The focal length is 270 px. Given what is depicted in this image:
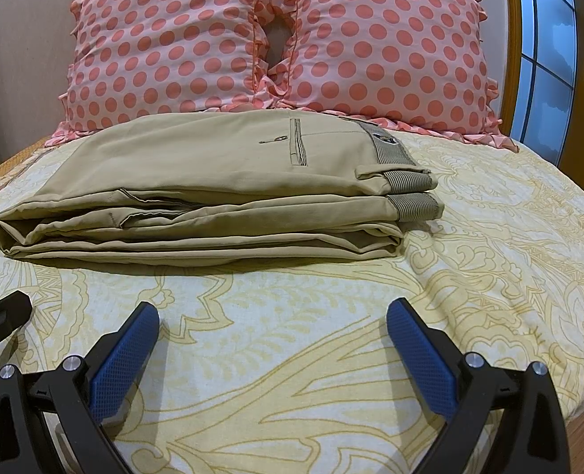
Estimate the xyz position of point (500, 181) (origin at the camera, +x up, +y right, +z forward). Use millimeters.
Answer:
(63, 251, 253)

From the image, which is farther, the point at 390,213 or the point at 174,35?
the point at 174,35

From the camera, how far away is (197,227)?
5.31 inches

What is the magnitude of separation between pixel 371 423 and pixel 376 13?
497mm

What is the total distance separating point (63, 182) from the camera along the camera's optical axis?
18.5cm

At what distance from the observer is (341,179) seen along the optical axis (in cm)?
15.5

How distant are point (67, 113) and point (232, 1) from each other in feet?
1.402

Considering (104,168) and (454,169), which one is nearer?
(104,168)

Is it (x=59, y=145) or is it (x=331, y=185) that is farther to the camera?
(x=59, y=145)

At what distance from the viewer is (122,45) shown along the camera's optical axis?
0.336m

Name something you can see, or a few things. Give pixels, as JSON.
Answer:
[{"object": "window", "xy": [545, 48]}]

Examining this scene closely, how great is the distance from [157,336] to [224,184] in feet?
0.275

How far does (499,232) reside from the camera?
0.165m

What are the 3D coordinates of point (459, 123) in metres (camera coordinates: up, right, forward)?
(0.193, 0.295, 0.381)

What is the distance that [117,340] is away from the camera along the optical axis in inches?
2.96

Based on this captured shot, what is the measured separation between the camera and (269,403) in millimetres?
86

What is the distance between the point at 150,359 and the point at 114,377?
1.27 inches

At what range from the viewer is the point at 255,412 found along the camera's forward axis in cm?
8.3
